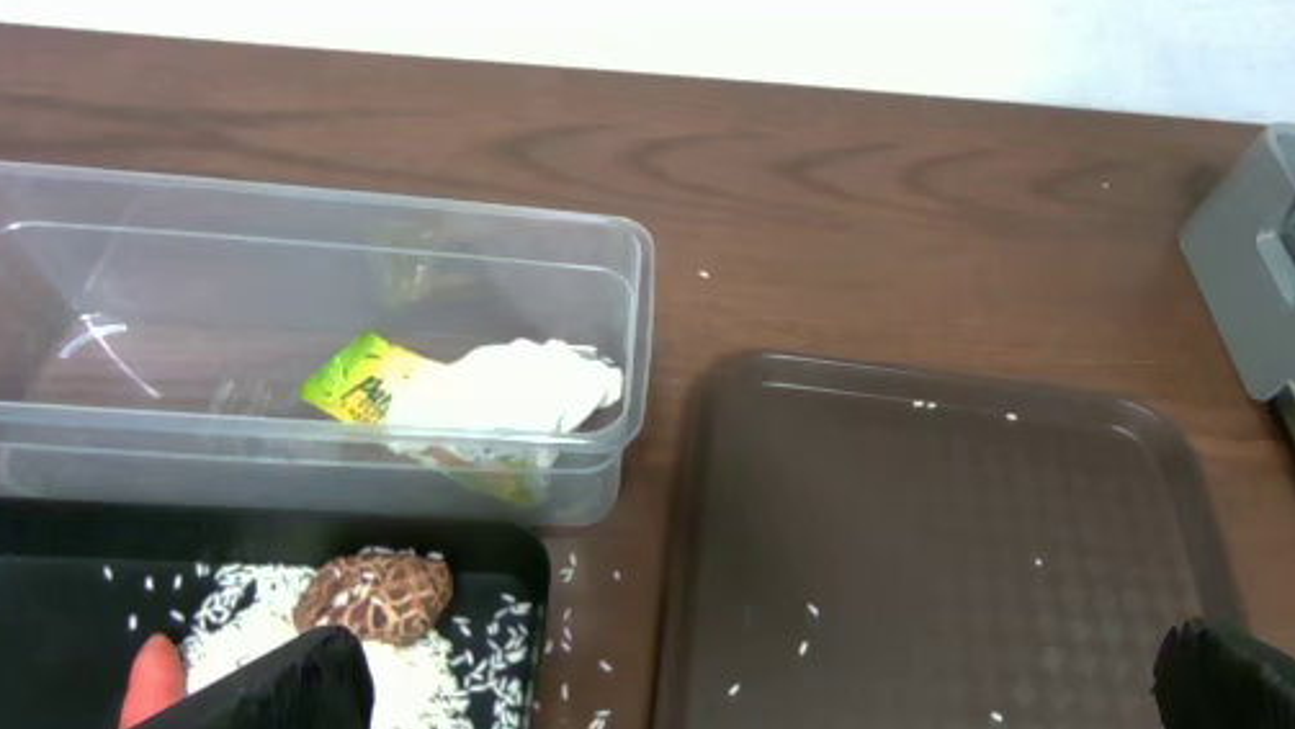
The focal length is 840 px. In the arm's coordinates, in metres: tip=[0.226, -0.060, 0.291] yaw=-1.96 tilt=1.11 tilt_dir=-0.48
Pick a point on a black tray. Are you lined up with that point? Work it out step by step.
Black tray: at (32, 663)
Where the gripper would land if it went straight down: below the image
Offset right in the image: about -0.253 m
Offset up in the image: about 0.076 m
Image right, in the arm's axes = (cos(yaw), sin(yaw)) = (cos(-1.96), sin(-1.96)) = (-0.379, -0.925)
Image up, in the arm's axes = (-sin(yaw), cos(yaw)) = (0.925, -0.379)
Move = offset right * image right + offset up * image up = -0.253 * (-0.379, -0.925) + 0.076 * (0.925, -0.379) = (0.166, 0.205) m
New position = tip + move = (0.226, -0.060) + (0.166, 0.205) = (0.392, 0.145) m
Length of the move = sqrt(0.166^2 + 0.205^2) = 0.264 m
Lined up (within 0.02 m)? 0.264 >= 0.02, so no
